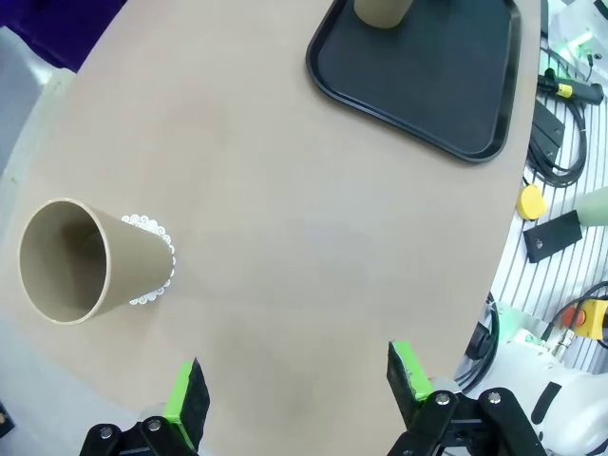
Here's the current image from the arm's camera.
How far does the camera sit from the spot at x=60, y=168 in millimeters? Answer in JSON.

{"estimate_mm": 323}

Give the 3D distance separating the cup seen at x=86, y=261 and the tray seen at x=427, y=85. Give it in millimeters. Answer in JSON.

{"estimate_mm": 411}

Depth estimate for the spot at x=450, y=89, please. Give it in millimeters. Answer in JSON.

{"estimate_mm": 372}

